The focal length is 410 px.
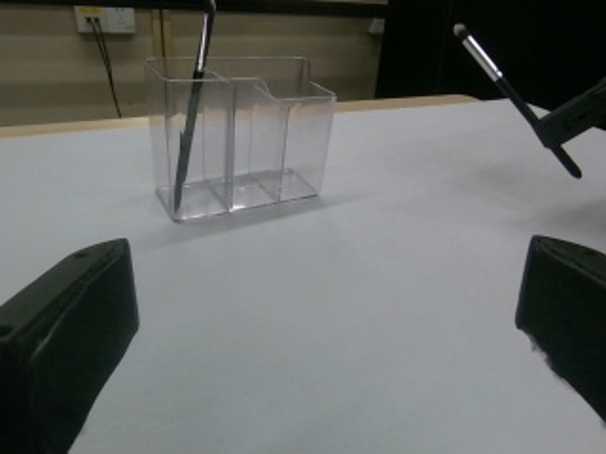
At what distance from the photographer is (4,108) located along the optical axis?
1.222 metres

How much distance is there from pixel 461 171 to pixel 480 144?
9.7 cm

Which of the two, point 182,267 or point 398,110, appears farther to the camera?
point 398,110

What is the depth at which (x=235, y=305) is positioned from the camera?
232mm

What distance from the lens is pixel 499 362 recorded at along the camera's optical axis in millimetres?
221

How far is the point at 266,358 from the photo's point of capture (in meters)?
0.204

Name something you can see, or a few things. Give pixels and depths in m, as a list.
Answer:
- box (239, 133): 0.276 m
- held brush (514, 95): 0.328 m

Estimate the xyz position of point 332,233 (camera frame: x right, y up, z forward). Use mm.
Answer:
(21, -5, 305)

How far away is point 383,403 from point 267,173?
180 mm

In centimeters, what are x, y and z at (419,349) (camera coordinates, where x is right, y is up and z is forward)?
(6.2, -6.5, 22.2)

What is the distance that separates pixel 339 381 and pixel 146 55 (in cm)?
145.8

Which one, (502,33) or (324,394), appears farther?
(502,33)

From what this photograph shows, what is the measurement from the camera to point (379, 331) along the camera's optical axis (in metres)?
0.229

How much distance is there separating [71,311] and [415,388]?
0.582ft

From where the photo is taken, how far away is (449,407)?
0.193 meters

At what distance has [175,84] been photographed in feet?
0.782

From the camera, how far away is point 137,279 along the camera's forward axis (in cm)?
24.0

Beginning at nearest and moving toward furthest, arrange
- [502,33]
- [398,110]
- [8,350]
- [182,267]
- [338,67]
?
1. [8,350]
2. [182,267]
3. [398,110]
4. [502,33]
5. [338,67]
